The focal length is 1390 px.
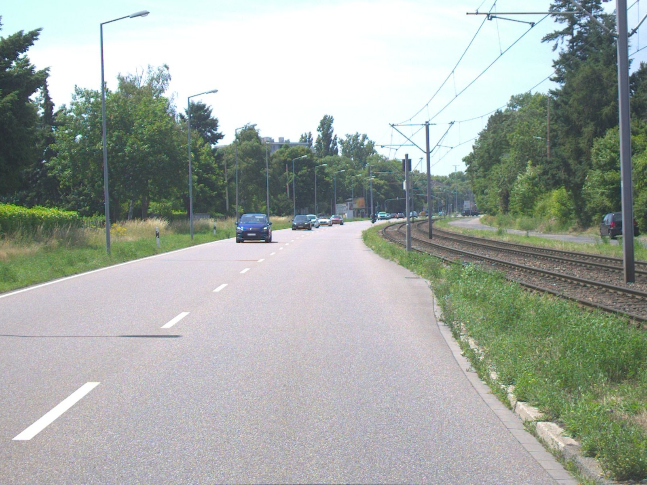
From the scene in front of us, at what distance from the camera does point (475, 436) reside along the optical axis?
31.9 feet

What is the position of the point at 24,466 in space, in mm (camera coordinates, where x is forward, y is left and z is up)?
(8513, 1839, -1369)

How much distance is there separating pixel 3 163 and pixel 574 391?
50.5 m

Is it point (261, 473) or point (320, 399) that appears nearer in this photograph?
point (261, 473)

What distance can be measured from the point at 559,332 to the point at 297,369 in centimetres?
296

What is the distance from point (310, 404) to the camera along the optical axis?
11.3 metres

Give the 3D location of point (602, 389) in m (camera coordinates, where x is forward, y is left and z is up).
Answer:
(10.16, -2.04, -1.06)

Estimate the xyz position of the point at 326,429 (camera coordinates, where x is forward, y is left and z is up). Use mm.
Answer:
(10049, -19, -1346)

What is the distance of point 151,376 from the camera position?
13.2 meters

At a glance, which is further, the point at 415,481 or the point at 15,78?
the point at 15,78

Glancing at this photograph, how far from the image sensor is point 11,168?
60.5 meters

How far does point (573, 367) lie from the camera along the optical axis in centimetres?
1075

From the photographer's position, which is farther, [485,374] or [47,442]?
[485,374]

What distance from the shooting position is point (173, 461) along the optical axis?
346 inches

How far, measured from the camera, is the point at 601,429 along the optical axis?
836 centimetres

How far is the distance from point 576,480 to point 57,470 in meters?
3.10

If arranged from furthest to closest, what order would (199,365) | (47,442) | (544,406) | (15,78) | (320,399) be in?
(15,78)
(199,365)
(320,399)
(544,406)
(47,442)

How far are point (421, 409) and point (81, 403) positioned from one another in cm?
276

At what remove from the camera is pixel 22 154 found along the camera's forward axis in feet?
197

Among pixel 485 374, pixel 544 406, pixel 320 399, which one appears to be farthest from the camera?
pixel 485 374

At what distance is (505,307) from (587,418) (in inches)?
386

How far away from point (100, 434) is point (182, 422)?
78 centimetres

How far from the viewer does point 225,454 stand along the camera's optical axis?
29.4ft
